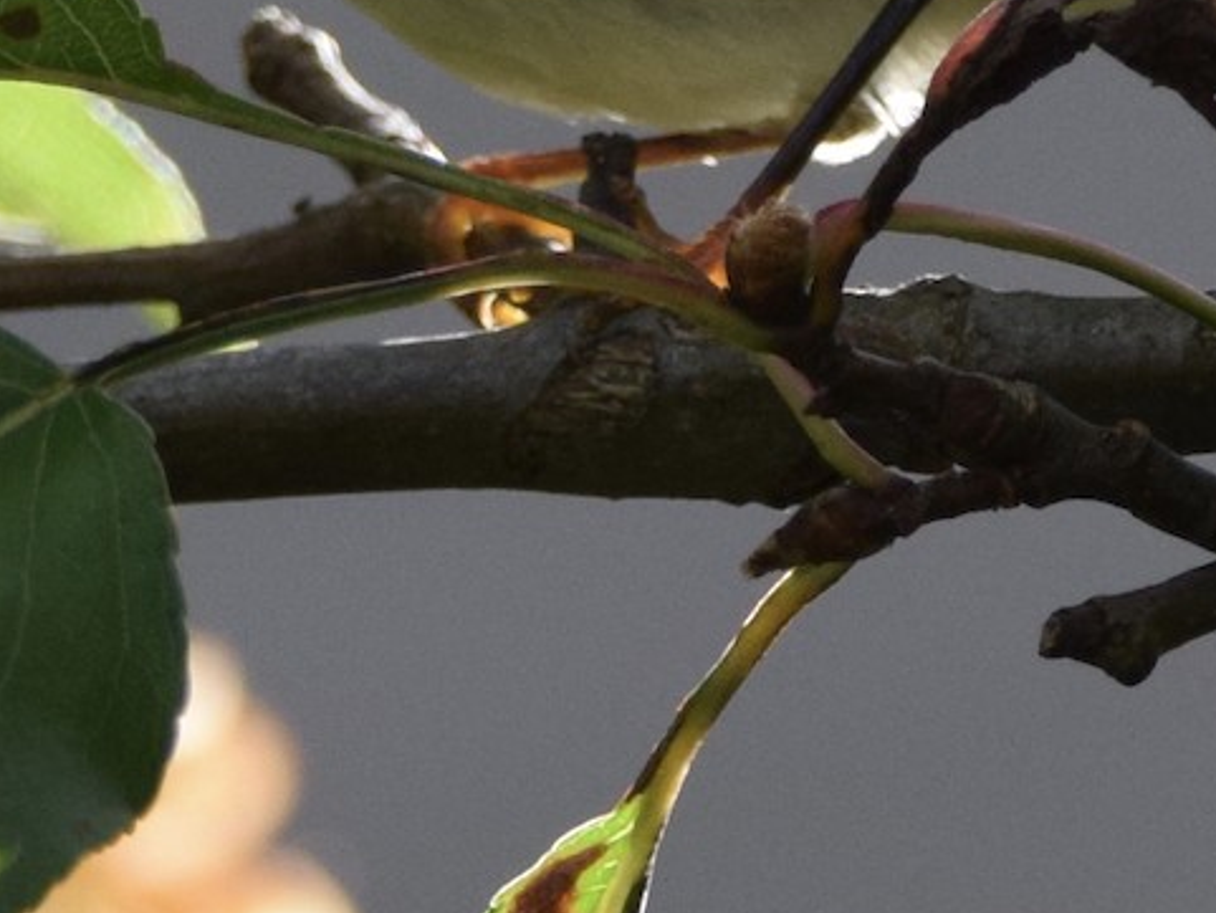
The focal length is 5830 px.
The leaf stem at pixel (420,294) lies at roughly 0.32 m from the camera.
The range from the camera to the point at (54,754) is 0.29 m.
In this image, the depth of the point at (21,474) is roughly 0.31 m.
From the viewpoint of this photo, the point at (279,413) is 0.34 m away.
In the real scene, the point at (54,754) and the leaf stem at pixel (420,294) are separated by 0.04 m, point to point.
